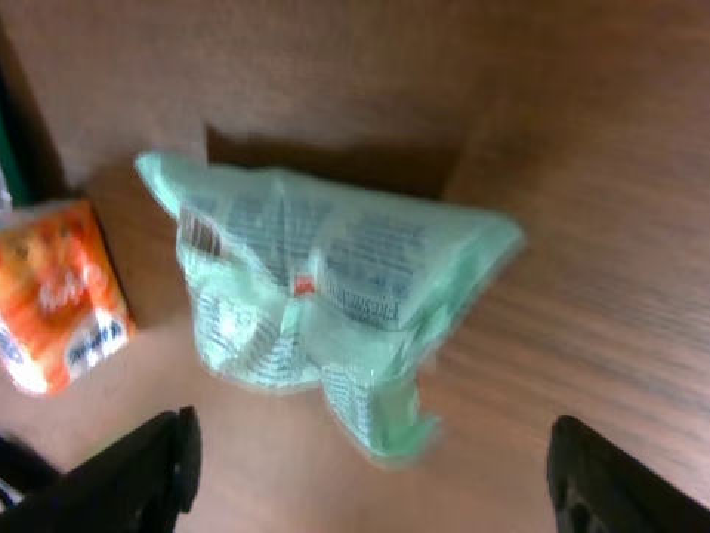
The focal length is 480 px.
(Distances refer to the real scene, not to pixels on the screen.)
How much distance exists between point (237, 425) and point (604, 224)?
19.8cm

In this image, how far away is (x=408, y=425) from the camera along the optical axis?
5.40 inches

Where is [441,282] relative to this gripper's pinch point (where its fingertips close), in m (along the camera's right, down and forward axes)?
(0.018, -0.031, 0.012)

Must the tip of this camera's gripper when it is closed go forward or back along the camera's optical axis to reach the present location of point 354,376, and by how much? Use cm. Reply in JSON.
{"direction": "forward", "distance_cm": 2.8}

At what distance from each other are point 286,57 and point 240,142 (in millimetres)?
34

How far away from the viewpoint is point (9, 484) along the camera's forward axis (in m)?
0.449

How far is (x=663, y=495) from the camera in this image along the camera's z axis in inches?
2.48

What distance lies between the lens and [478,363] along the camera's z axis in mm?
151

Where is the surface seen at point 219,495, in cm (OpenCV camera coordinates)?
(-8.3, 14.0, 29.3)

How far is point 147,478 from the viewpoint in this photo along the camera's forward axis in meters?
0.080

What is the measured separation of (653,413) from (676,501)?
7.9 cm

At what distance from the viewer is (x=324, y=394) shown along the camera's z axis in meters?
0.197

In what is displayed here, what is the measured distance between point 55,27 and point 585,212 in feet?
0.626

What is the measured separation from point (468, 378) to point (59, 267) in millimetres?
170

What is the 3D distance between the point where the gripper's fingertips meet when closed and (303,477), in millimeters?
159

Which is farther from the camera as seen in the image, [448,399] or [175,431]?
[448,399]

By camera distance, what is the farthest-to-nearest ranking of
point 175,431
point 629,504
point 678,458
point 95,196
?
point 95,196, point 678,458, point 175,431, point 629,504

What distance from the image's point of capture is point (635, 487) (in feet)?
0.214

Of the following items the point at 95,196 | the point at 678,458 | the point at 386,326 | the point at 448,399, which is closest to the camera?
the point at 386,326

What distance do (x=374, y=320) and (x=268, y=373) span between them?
0.168ft

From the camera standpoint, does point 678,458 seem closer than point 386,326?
No

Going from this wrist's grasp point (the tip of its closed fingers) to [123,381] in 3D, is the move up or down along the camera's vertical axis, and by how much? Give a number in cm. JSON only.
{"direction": "down", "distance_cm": 3.4}

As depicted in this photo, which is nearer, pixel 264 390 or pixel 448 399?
pixel 448 399

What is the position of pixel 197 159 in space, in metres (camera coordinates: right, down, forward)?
(-0.056, -0.038, 0.171)

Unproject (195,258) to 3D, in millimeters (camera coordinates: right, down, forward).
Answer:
(-49, -3, 148)

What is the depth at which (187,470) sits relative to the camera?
0.319ft

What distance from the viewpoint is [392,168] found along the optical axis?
0.134 m
